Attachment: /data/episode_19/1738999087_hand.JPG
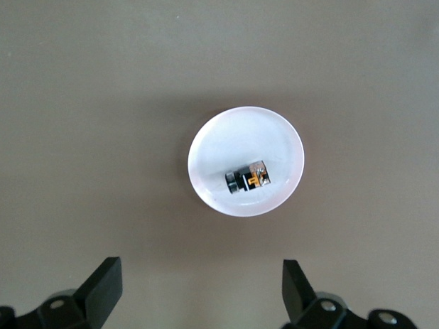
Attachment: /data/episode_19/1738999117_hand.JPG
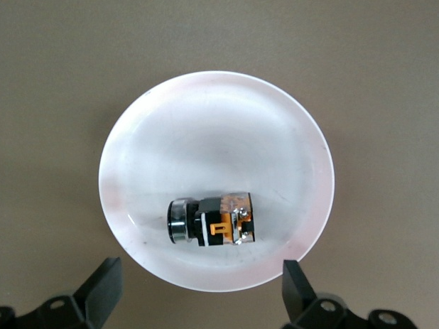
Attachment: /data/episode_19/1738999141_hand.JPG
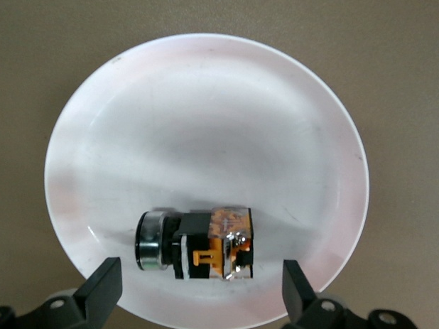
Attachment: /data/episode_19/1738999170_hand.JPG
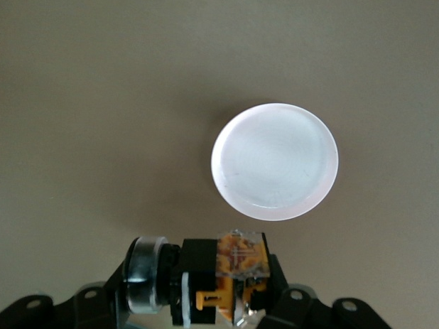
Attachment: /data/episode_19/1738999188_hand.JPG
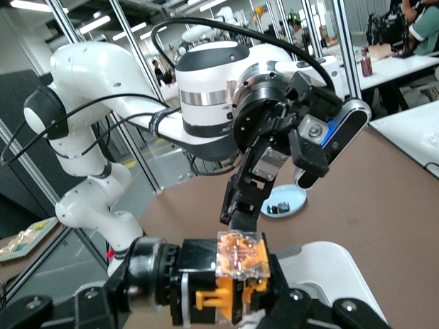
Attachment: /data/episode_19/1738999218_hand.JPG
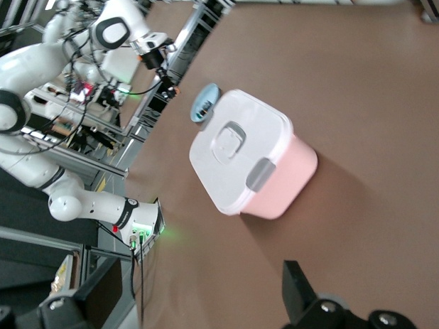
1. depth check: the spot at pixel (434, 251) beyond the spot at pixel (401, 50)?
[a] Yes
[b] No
[b] No
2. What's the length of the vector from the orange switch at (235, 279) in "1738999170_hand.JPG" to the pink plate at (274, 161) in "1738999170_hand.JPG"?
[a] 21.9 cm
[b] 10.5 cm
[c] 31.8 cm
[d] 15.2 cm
[c] 31.8 cm
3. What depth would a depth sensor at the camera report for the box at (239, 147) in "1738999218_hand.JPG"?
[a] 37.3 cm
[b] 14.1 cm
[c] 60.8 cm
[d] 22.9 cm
[c] 60.8 cm
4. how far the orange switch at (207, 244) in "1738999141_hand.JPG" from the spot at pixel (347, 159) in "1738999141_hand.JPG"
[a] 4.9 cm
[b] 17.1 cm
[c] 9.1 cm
[c] 9.1 cm
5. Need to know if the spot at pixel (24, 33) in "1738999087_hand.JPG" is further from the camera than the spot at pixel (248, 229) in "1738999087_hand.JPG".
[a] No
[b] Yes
[a] No
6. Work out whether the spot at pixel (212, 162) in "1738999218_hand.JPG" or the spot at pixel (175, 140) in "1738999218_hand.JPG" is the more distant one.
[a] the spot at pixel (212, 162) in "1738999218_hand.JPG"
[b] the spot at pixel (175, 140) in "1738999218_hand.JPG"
[b] the spot at pixel (175, 140) in "1738999218_hand.JPG"
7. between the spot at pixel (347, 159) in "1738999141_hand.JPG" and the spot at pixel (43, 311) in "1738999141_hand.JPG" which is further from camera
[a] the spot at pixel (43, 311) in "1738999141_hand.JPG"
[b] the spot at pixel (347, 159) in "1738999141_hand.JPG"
[b] the spot at pixel (347, 159) in "1738999141_hand.JPG"
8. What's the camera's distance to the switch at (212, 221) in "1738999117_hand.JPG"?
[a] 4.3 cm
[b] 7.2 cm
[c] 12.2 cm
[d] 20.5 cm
[d] 20.5 cm
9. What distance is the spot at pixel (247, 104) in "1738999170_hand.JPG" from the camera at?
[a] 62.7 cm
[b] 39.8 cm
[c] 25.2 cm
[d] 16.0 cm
[b] 39.8 cm
